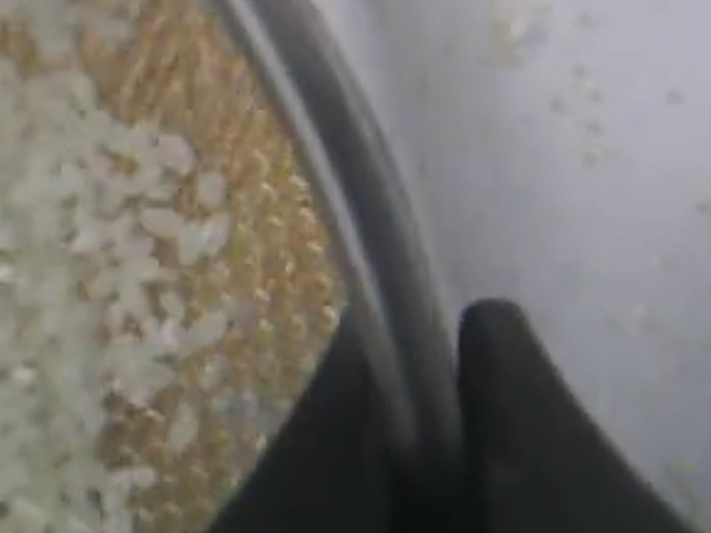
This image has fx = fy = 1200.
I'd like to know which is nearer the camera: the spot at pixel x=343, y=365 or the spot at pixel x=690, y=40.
the spot at pixel x=343, y=365
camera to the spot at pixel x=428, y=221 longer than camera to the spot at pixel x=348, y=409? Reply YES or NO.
YES
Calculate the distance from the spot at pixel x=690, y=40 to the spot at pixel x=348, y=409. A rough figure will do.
approx. 11 cm
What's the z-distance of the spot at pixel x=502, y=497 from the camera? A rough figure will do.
approx. 9 cm
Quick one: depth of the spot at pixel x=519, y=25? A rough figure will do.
approx. 18 cm
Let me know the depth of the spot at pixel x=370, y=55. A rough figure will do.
approx. 18 cm
